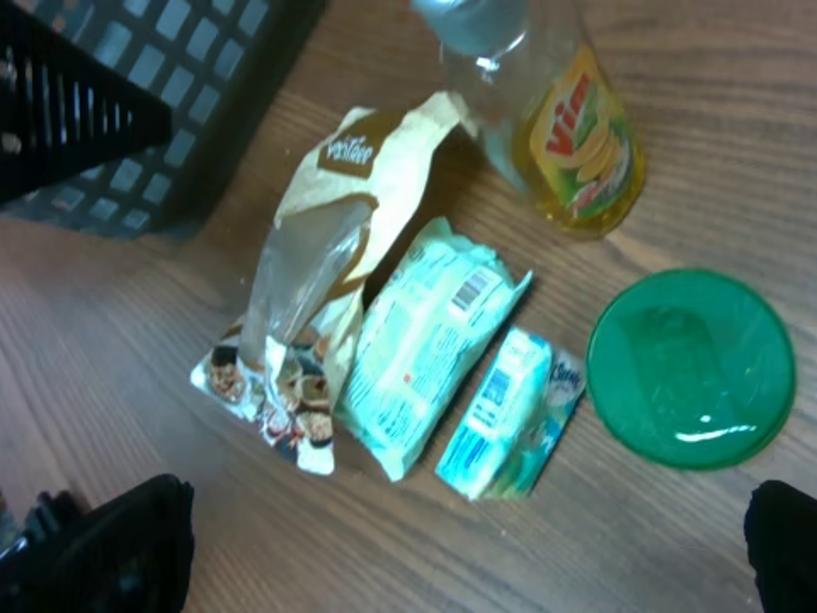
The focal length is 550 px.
- To drag the small oil bottle at x=547, y=121 toward the centre of the photo, which way should it be pulled, left or right?
- left
- Trimming one side off the image so that the tan snack bag at x=274, y=368 stays in, which side goes, the left or right?
- right
- Which way should the small oil bottle at x=547, y=121 slide to reach the farther side edge of the photo, left or right?
- left
